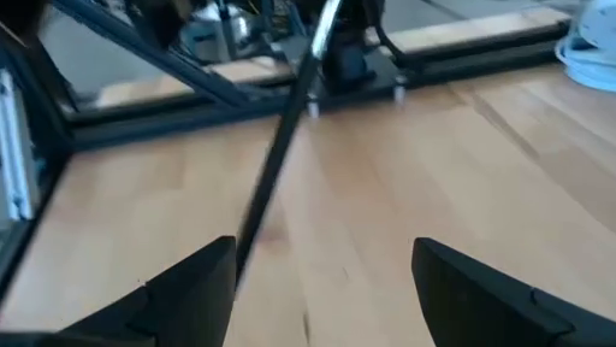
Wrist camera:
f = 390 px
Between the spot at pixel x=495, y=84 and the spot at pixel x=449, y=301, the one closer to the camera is the spot at pixel x=449, y=301.
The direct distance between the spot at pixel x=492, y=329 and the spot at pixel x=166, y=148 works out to 42.9 cm.
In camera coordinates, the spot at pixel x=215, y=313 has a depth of 8.5 cm.
